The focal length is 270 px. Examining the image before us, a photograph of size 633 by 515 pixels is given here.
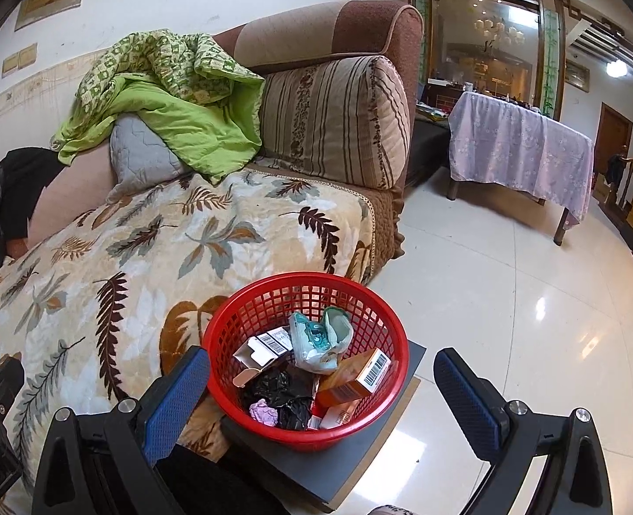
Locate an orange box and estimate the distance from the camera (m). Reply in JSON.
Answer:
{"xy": [353, 382], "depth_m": 0.235}

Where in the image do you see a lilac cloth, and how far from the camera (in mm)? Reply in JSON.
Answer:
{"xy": [520, 152], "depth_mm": 1196}

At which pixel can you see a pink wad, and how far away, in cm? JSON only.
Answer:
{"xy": [263, 412], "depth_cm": 24.4}

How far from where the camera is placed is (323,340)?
1.052ft

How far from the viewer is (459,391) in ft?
0.253

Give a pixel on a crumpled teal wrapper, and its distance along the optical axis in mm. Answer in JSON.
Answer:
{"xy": [318, 336], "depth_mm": 321}

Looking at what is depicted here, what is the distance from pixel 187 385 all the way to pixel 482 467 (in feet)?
2.448

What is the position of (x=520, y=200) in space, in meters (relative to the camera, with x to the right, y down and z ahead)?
(1.759, -0.522, 1.798)

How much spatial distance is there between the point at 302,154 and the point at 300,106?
141 mm

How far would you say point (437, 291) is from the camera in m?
0.943

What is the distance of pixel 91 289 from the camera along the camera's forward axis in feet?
1.041

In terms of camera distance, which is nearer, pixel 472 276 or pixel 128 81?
pixel 128 81

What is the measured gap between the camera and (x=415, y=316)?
84.7 centimetres

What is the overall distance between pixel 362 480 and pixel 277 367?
0.439m

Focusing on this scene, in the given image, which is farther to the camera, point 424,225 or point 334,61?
point 424,225

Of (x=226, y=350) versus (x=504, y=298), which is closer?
(x=226, y=350)

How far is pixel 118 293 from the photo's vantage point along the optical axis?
311 millimetres

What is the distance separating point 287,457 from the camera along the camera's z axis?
0.289 m

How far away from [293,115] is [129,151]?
1.630 ft

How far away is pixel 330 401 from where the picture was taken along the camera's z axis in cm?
27.7

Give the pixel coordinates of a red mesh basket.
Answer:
[248,319]

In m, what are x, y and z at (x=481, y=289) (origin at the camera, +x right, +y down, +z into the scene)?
(0.675, 0.123, 0.946)

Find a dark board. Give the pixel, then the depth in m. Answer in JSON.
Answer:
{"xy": [353, 459], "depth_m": 0.287}
